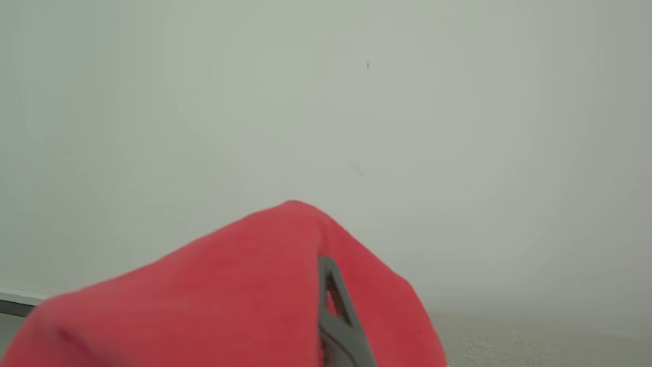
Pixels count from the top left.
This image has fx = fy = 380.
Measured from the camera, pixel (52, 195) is 66.9 centimetres away.
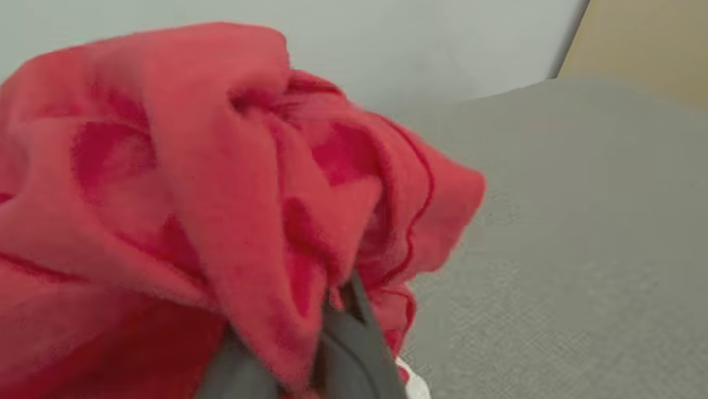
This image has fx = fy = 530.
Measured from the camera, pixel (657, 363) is 26.2 centimetres away.
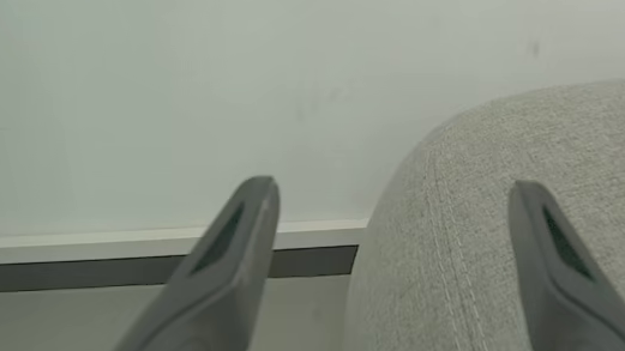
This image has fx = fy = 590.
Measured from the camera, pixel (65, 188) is 59.3 centimetres away.
